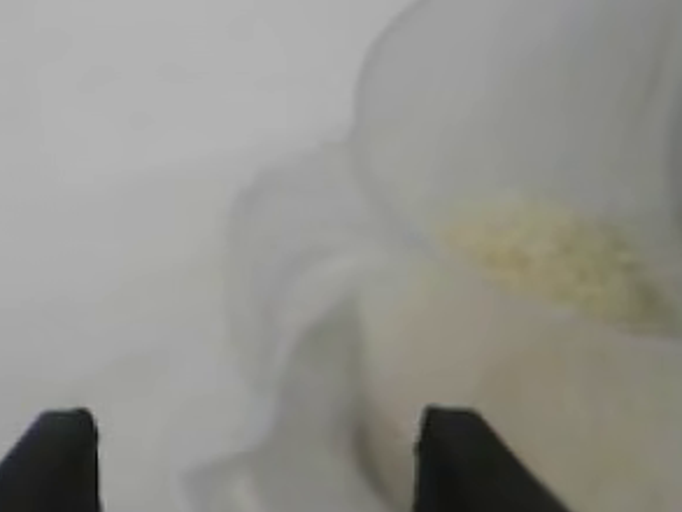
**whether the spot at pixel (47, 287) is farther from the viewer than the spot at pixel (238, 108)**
Nope.

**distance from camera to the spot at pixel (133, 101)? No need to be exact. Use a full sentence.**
The depth of the spot at pixel (133, 101) is 27 centimetres.

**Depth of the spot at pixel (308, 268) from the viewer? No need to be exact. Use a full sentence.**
The depth of the spot at pixel (308, 268) is 24 centimetres.

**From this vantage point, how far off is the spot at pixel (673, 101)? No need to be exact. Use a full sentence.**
The camera sees the spot at pixel (673, 101) at a depth of 28 centimetres.

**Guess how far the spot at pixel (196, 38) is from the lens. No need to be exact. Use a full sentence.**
The z-distance from the camera to the spot at pixel (196, 38) is 29 centimetres.

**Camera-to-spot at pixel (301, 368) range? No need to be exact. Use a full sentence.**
The spot at pixel (301, 368) has a depth from the camera of 22 centimetres.

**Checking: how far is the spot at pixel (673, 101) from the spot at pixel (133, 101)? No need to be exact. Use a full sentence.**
A straight line from the spot at pixel (673, 101) to the spot at pixel (133, 101) would be 12 centimetres long.

